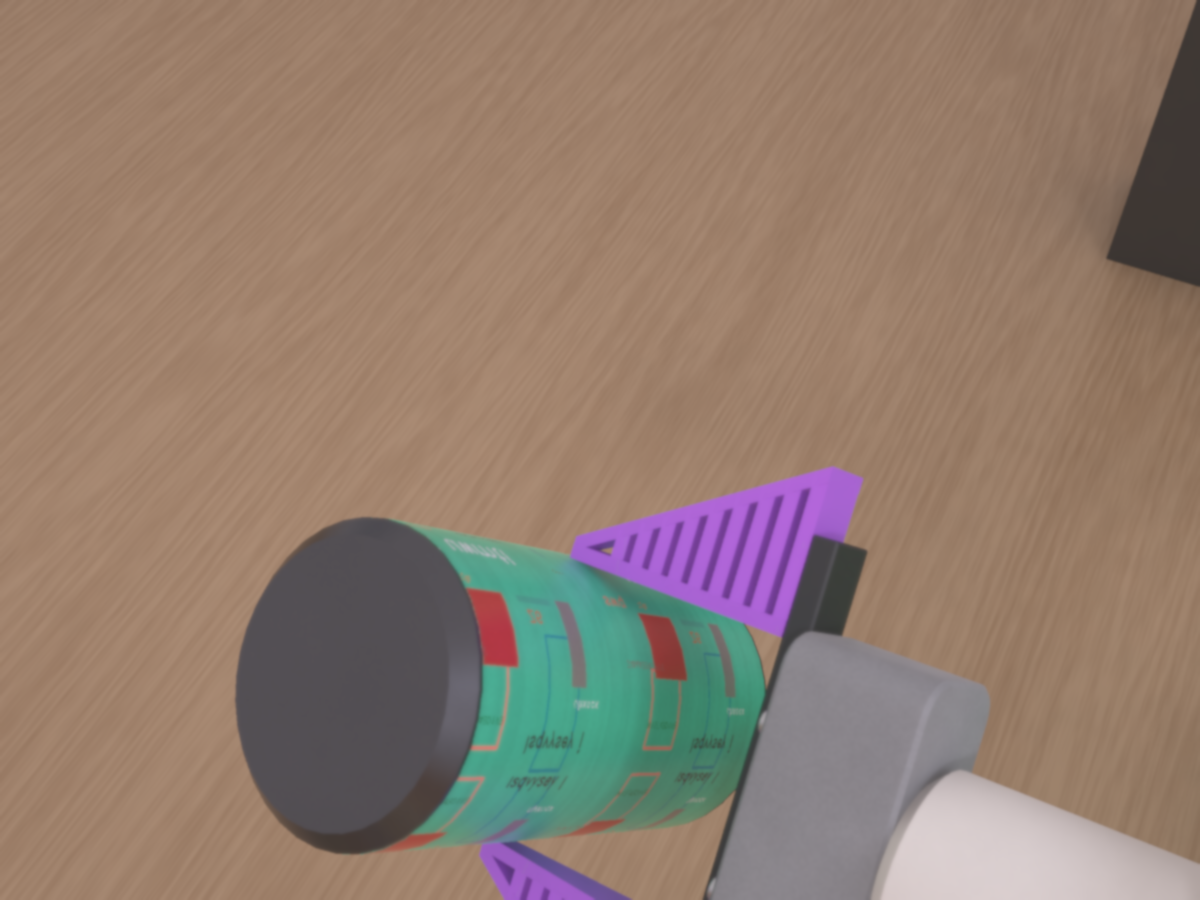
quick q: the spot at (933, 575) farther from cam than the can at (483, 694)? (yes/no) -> yes
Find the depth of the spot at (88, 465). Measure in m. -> 1.81 m
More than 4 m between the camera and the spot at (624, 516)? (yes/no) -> no
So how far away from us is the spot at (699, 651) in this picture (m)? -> 0.32 m
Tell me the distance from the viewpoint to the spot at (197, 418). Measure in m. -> 1.86 m
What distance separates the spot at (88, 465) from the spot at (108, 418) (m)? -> 0.08 m
